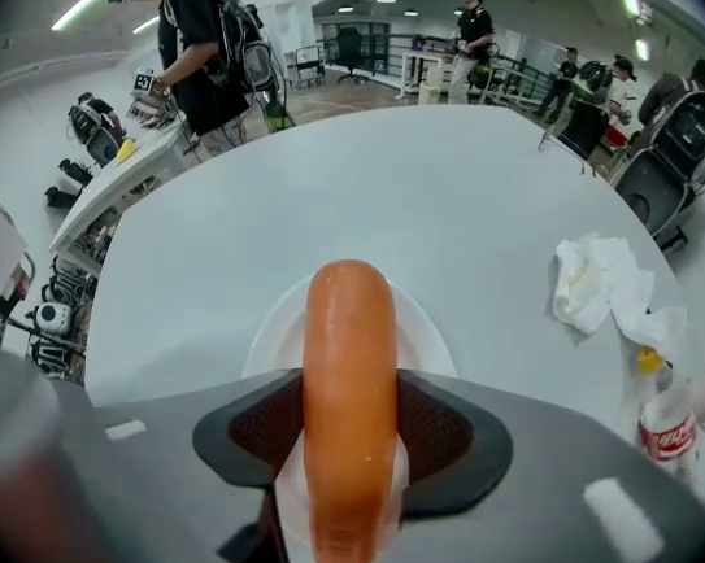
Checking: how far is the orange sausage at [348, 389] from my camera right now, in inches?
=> Maybe 3.4 inches.
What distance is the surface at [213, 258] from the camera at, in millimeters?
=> Roughly 169 millimeters from the viewpoint.
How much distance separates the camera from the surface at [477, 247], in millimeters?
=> Roughly 158 millimeters from the viewpoint.
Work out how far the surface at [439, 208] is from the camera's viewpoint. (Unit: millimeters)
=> About 180 millimeters.
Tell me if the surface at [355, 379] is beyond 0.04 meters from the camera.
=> yes
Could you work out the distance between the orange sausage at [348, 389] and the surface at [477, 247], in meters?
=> Somewhere around 0.157 meters.
